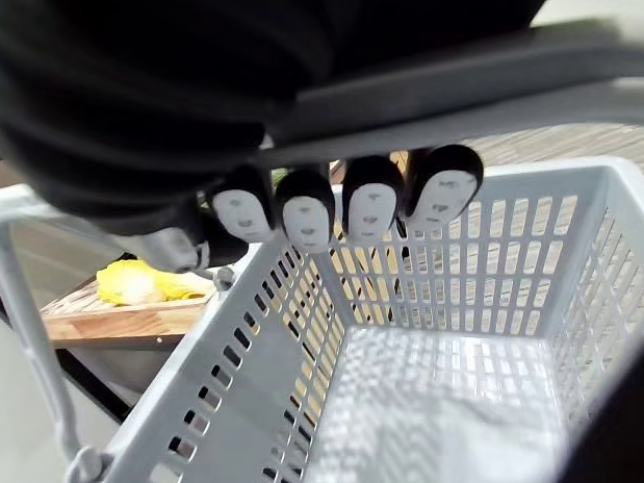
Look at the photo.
What's the camera depth reading for the surface at (458, 358)?
A) 67 centimeters B) 33 centimeters
B)

Please report the distance between the lens and the basket at (444, 407).
A) 14 centimeters B) 30 centimeters
B)

Say whether the surface at (640, 462) sits closer to the lens than the surface at (551, 324) does.
A) Yes B) No
A)

Based on this photo, what's the distance between the basket at (444, 407) and the surface at (458, 358)?
A) 2 centimeters B) 5 centimeters C) 3 centimeters
B)

Which would the camera see as farther away: the surface at (641, 265) or the surface at (112, 237)?
A) the surface at (112, 237) B) the surface at (641, 265)
B)

How far into the scene is the surface at (600, 174), counting from the camera?
A) 21 centimeters B) 11 centimeters
A)

Please report the distance between the lens and the surface at (480, 242).
A) 60 centimeters B) 28 centimeters
B)

